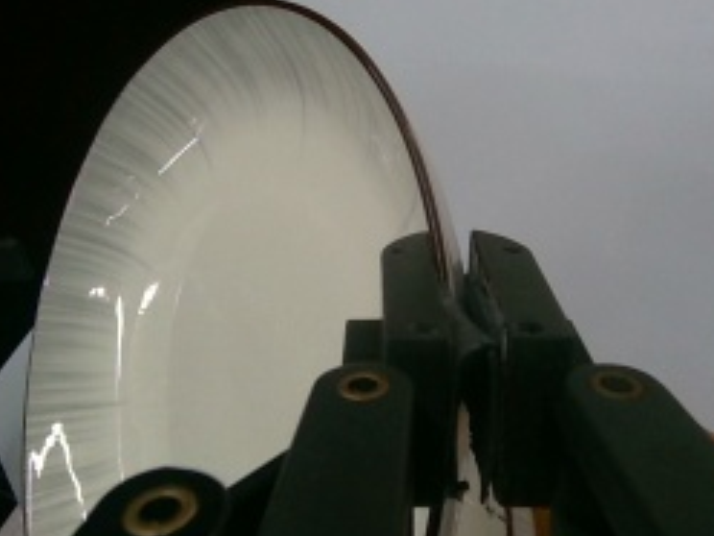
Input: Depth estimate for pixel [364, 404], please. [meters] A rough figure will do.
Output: Its depth is about 0.07 m.
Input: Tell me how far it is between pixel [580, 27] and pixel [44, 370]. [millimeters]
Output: That's roughly 328 mm.
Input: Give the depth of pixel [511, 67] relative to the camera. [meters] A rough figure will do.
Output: Close to 0.38 m.
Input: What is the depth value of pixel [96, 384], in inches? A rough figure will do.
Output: Somewhere near 8 in.
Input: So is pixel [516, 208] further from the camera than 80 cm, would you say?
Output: no
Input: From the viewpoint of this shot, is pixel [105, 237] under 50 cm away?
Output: yes
